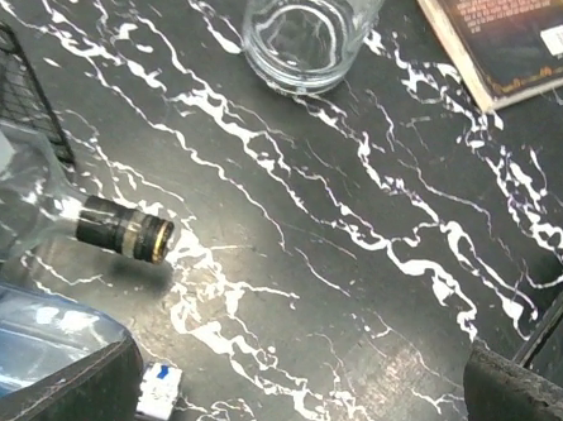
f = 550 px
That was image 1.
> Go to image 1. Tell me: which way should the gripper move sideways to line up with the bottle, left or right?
left
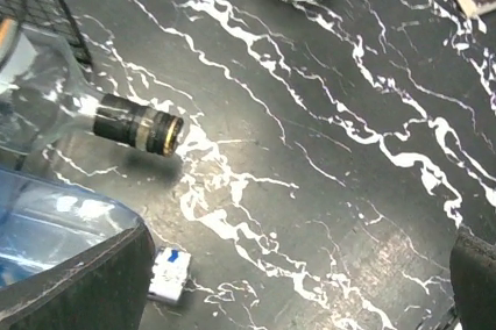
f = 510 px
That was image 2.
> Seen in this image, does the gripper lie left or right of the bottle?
right
